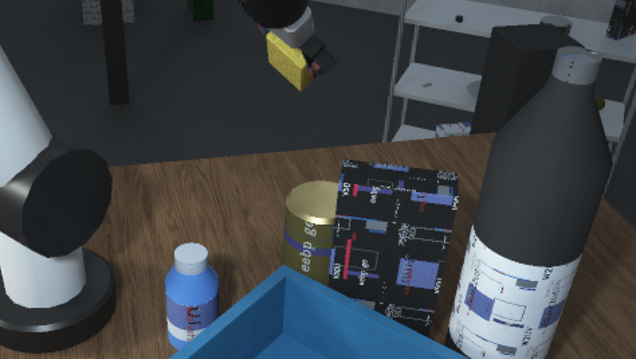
Question: What's the camera's distance to the bottle at column 191, row 295?
A. 361.0cm
B. 203.6cm
C. 114.8cm
D. 64.8cm
Answer: D. 64.8cm

Question: At what distance from the camera does the box at column 392, row 238 appear?
A. 99.6cm
B. 64.0cm
Answer: B. 64.0cm

Question: Depth to point column 120, row 317, please.
A. 35.6cm
B. 50.5cm
C. 101.6cm
D. 71.6cm
Answer: D. 71.6cm

Question: I need to know which is nearer the camera, point column 501, row 39 or point column 271, row 50.
A. point column 501, row 39
B. point column 271, row 50
Answer: B. point column 271, row 50

Question: What is the depth value of point column 372, row 246?
A. 64.7cm
B. 43.6cm
C. 29.4cm
D. 95.9cm
Answer: A. 64.7cm

Question: What's the range from the camera to point column 69, row 339?
A. 154.6cm
B. 43.7cm
C. 66.6cm
D. 101.5cm
Answer: C. 66.6cm

Question: Could you check which is nearer to the camera, point column 259, row 331 or point column 287, row 66?
A. point column 259, row 331
B. point column 287, row 66
Answer: A. point column 259, row 331

Question: What is the distance between the box at column 392, row 238 and the bottle at column 191, row 295, measured point to point?
A. 10.3cm
B. 59.4cm
C. 33.1cm
D. 18.4cm
Answer: D. 18.4cm

